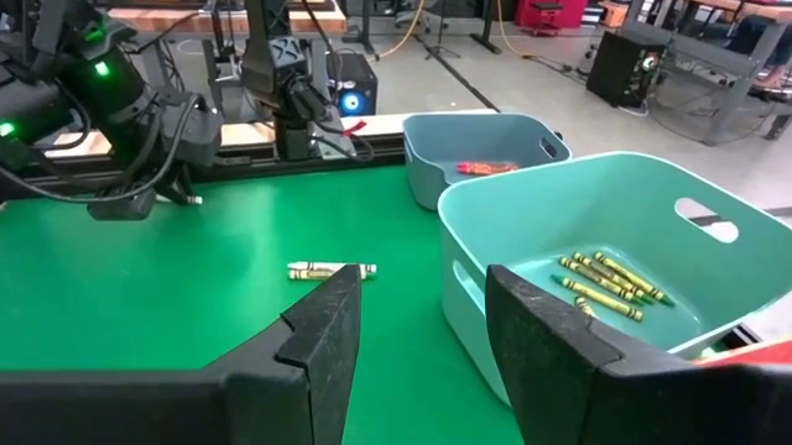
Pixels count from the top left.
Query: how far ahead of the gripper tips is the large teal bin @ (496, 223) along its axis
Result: Approximately 275 millimeters.
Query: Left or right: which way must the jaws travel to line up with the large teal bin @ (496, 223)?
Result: Right.
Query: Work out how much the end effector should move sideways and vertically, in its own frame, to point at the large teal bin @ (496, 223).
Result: 90 millimeters to the right, 87 millimeters down.
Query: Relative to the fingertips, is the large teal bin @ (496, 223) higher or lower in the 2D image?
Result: Higher.
